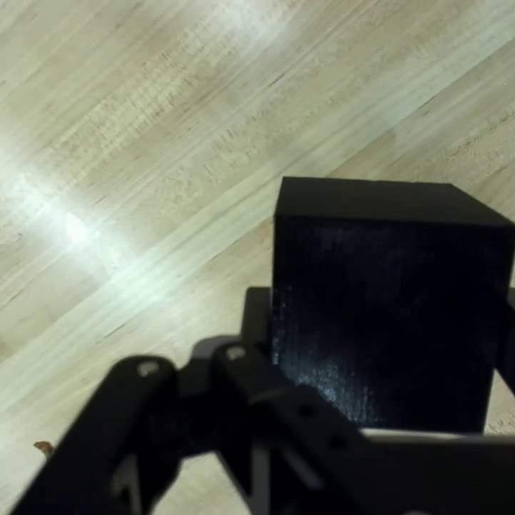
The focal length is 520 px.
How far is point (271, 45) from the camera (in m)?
0.269
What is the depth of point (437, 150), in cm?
28.1
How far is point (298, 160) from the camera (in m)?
0.288
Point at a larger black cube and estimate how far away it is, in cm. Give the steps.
Location: (395, 249)
Edge pixels: (271, 299), (504, 310)
Size in the image = sqrt((504 - 271)**2 + (310 - 299)**2) = 233 px
True size ~ 6.4 cm
Distance = focal length * true size / size in the image = 520 * 6.4 / 233 = 14.3 cm
